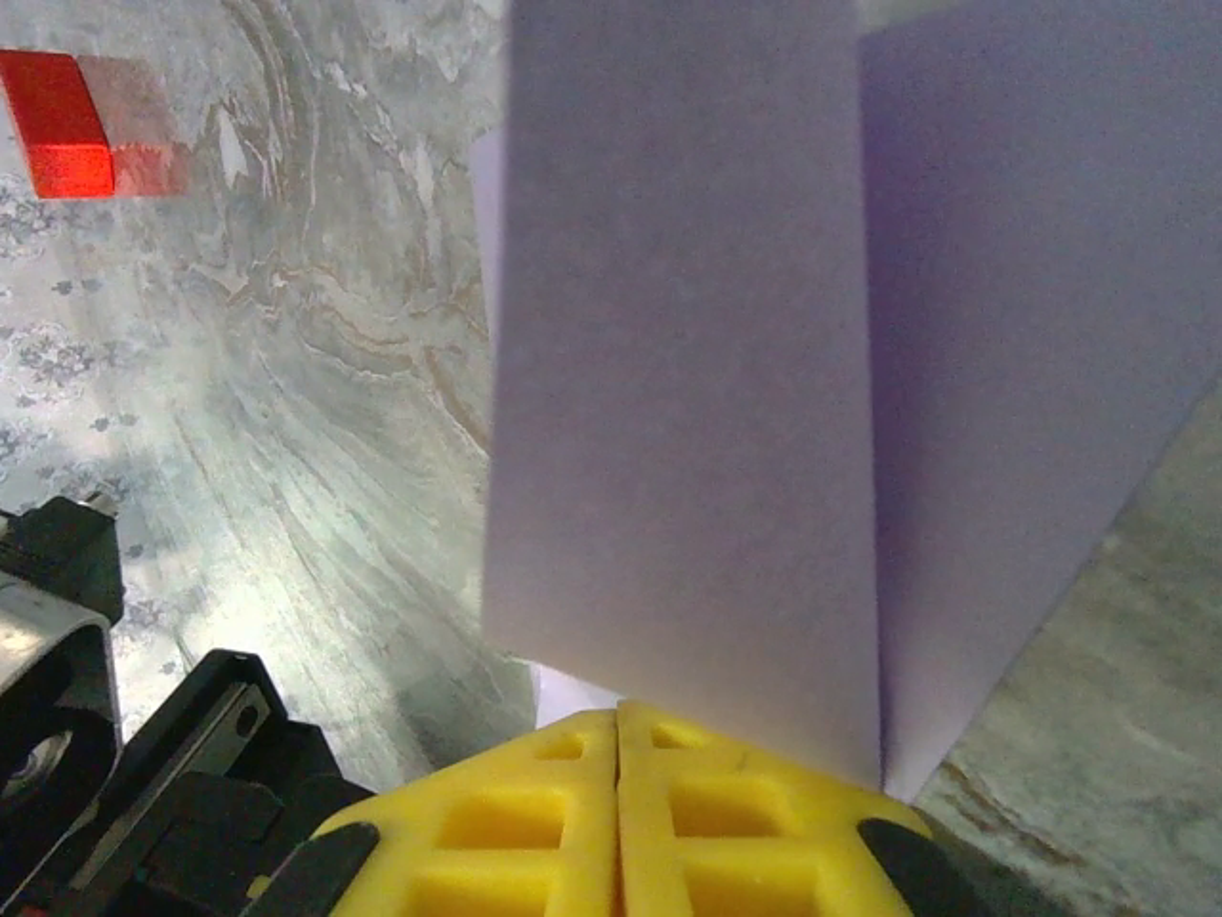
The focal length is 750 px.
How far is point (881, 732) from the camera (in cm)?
6.7
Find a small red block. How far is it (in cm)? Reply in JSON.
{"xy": [52, 109], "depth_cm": 32.0}
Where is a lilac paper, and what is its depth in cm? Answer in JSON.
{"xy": [680, 514], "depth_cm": 7.9}
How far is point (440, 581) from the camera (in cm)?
14.1
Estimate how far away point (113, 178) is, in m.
0.335
